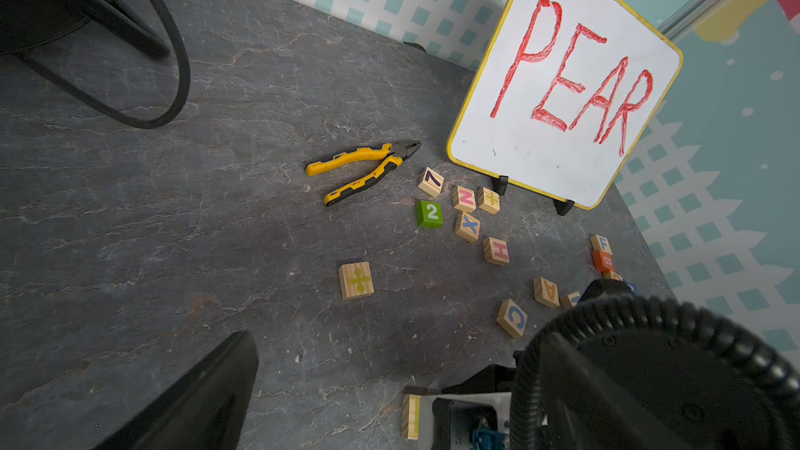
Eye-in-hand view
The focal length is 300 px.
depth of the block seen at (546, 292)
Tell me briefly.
Estimated at 0.413 m.
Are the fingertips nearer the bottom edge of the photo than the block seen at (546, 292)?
Yes.
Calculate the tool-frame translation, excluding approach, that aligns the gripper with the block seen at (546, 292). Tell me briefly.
It's 0.208 m to the right and 0.227 m down.
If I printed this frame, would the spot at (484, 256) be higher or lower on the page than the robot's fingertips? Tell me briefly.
The spot at (484, 256) is higher in the frame.
